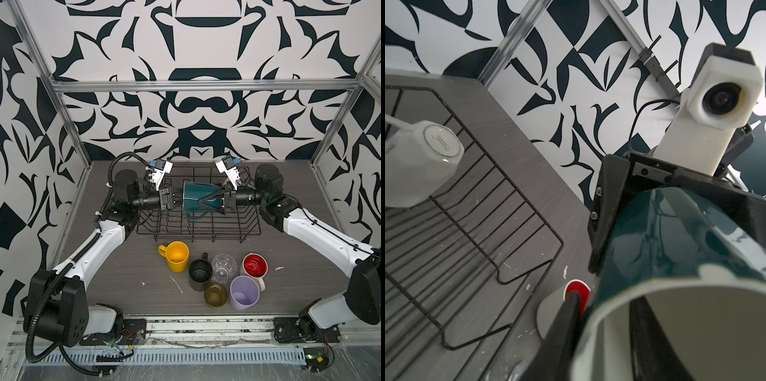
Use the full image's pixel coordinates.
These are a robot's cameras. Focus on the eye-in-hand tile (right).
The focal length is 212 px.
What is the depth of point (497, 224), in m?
0.443
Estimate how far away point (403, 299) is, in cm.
27.3
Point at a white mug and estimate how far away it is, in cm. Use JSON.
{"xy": [406, 165], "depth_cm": 26.0}
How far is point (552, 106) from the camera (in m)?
0.752
